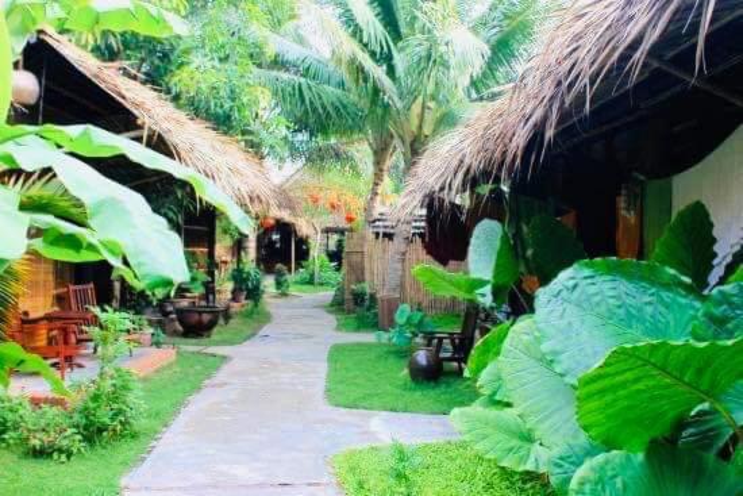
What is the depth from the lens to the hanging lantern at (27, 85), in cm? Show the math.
Edges: (24, 69), (24, 105)
Real span across the view ≈ 23.1 cm
Apparent span = 105 - 69 = 36 px
Focal length ≈ 740 px
Distance from the camera = focal length * real span / apparent span = 740 * 23.1 / 36 = 474.8 cm
